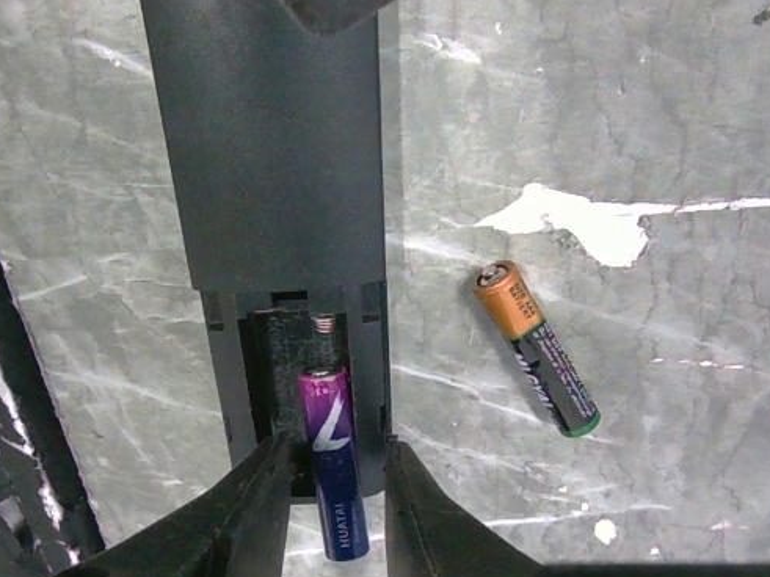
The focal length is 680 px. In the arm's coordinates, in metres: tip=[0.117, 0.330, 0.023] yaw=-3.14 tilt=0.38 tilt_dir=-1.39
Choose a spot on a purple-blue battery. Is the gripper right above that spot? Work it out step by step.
Purple-blue battery: at (333, 460)
Where the gripper would land: (334, 455)
Offset right in the image ≈ 0.000 m
Offset up in the image ≈ 0.001 m
Image right, in the arm's axes = (cos(yaw), sin(yaw)) = (cos(-3.14), sin(-3.14)) = (-1.000, -0.002)
Image up, in the arm's axes = (-sin(yaw), cos(yaw)) = (0.002, -1.000)
Move = offset right × image right + offset up × image up = 0.000 × (-1.000, -0.002) + 0.001 × (0.002, -1.000) = (0.000, -0.001) m
Target = tip + move = (0.117, 0.330) + (0.000, -0.001) = (0.117, 0.329) m
Distance to move = √(0.000² + (-0.001)²) = 0.001 m
Lined up (within 0.02 m)? 0.001 < 0.02, so yes
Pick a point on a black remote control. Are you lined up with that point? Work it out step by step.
Black remote control: at (261, 156)
Where the gripper would land: (334, 455)
Offset right in the image ≈ -0.012 m
Offset up in the image ≈ 0.064 m
Image right, in the arm's axes = (cos(yaw), sin(yaw)) = (cos(-3.14), sin(-3.14)) = (-1.000, -0.002)
Image up, in the arm's axes = (-sin(yaw), cos(yaw)) = (0.002, -1.000)
Move = offset right × image right + offset up × image up = -0.012 × (-1.000, -0.002) + 0.064 × (0.002, -1.000) = (0.012, -0.064) m
Target = tip + move = (0.117, 0.330) + (0.012, -0.064) = (0.129, 0.266) m
Distance to move = √(0.012² + (-0.064)²) = 0.065 m
Lined up (within 0.02 m)? 0.065 ≥ 0.02, so no
